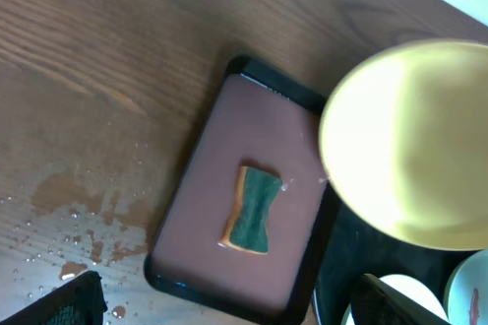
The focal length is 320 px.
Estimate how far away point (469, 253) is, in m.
0.469
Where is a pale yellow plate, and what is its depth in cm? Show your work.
Pixel: (430, 125)
Opposite edges: (430, 40), (430, 246)
Span in pixels = 246 - 40 = 206 px
Real span ≈ 18.2 cm
Depth = focal length * real span / span in pixels = 320 * 18.2 / 206 = 28.3 cm
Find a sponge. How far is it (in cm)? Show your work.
Pixel: (258, 185)
Opposite edges: (242, 250), (263, 172)
Span in pixels = sqrt((263 - 242)^2 + (250 - 172)^2) = 81 px
Real span ≈ 9.2 cm
Depth = focal length * real span / span in pixels = 320 * 9.2 / 81 = 36.3 cm
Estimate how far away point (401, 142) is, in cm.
29.6
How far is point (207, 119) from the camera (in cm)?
37.3
